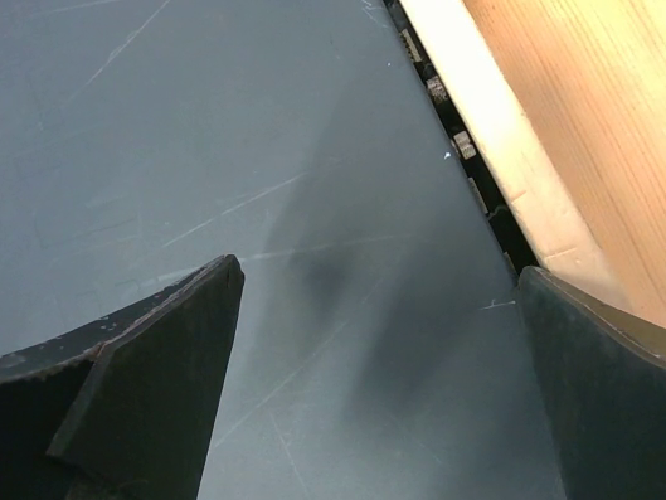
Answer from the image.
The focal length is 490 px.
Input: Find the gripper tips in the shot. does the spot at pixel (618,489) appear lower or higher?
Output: lower
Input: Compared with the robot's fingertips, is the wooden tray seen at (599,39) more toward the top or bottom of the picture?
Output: top
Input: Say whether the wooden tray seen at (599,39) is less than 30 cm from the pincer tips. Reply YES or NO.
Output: YES
